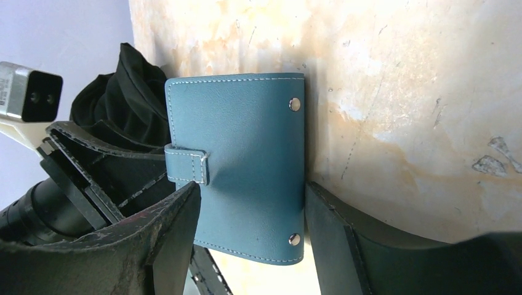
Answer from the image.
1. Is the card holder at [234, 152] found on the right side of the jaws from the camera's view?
No
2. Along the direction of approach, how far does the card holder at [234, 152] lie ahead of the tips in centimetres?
1.1
